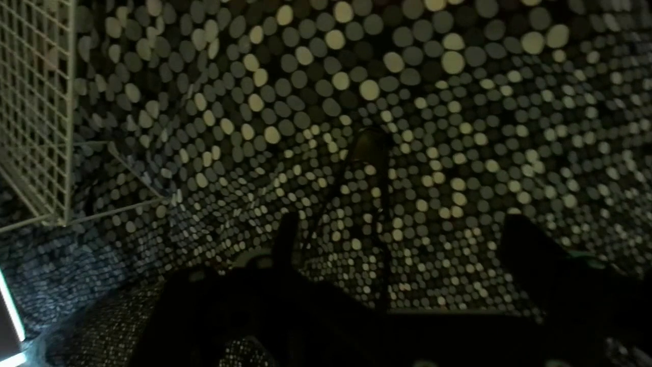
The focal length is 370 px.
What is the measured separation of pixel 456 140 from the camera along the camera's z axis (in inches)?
14.78

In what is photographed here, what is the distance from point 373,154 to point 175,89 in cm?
33.1

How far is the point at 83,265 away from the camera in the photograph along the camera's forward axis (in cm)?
85.7

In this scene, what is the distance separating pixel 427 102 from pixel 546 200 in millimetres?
146

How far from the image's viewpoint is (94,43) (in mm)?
640

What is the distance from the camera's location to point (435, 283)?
40.0cm

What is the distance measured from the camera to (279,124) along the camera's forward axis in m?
0.476

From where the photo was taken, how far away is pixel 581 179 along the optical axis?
0.340 meters

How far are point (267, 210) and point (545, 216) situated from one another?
0.335m

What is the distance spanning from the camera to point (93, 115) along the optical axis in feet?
2.297

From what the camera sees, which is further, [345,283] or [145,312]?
[145,312]

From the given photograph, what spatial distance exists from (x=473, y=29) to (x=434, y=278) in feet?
0.821

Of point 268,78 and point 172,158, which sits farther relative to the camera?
point 172,158

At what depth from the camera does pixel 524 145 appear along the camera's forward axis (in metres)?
0.350

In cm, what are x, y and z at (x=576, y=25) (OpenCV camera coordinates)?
(20.5, -13.2, 31.1)

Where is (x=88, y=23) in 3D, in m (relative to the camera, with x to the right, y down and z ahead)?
(-0.406, -0.274, 0.634)

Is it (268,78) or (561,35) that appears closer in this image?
(561,35)
